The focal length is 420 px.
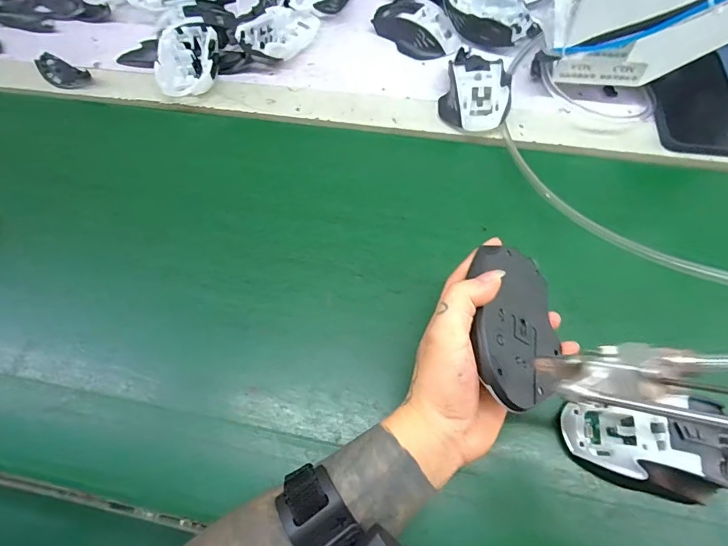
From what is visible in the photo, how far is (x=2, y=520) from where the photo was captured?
0.963ft

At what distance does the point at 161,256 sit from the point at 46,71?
1.079 ft

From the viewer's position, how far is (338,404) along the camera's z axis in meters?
0.344

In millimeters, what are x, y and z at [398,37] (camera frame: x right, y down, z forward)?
(42, -296, 534)

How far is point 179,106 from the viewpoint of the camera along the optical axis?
19.24 inches

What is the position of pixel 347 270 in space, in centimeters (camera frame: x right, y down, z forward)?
(-1.7, -0.2, 39.7)

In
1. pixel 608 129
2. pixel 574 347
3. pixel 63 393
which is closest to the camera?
pixel 574 347

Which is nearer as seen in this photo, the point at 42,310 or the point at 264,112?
the point at 42,310

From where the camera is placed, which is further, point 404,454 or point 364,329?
point 364,329

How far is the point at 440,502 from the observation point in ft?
1.022

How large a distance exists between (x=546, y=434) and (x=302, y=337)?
208 millimetres

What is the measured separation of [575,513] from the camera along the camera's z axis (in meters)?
0.319

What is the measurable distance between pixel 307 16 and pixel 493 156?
0.304m

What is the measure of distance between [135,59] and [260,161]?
0.245 m

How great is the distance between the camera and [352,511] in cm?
24.4

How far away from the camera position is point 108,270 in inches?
15.68

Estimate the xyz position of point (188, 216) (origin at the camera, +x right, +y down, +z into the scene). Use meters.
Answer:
(-0.185, -0.059, 0.426)

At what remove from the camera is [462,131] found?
464 mm

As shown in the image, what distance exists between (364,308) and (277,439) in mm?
131

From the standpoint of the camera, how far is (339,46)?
1.778 ft

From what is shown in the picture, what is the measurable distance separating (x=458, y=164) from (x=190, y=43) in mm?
363

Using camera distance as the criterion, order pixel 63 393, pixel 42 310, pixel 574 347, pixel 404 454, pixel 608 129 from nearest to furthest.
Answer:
pixel 404 454 < pixel 574 347 < pixel 63 393 < pixel 42 310 < pixel 608 129

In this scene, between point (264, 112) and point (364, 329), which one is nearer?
point (364, 329)
